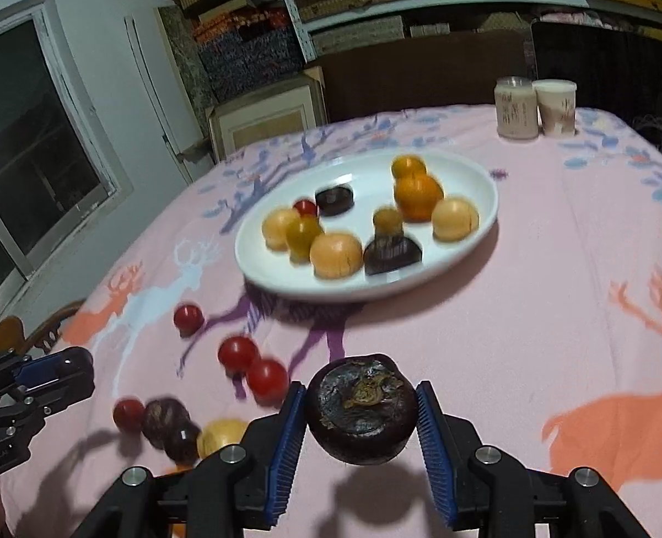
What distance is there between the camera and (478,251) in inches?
10.53

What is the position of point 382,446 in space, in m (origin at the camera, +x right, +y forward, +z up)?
(0.016, 0.095, -0.055)

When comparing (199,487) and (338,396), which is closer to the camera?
(199,487)

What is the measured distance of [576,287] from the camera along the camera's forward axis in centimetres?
20.3

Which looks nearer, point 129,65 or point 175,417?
point 175,417

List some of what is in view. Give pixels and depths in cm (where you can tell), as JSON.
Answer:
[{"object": "dark wrinkled mangosteen", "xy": [361, 408], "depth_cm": 10.2}, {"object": "white oval plate", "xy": [446, 253]}]

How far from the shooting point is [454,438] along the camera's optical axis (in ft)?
0.250

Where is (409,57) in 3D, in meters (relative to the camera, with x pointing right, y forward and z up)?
(0.285, 1.130, 0.850)

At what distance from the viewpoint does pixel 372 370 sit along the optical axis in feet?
0.364

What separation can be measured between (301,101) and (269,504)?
1514 mm

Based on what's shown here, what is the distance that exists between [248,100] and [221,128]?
0.206 meters

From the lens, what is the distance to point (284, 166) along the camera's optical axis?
1.870 ft

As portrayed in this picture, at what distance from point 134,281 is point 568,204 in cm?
54.9

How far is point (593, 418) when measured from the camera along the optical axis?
0.132 meters

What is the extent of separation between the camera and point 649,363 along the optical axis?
13.6cm

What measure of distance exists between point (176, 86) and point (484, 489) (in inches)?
73.61

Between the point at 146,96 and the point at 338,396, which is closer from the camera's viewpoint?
the point at 338,396

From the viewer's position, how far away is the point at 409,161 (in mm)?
354
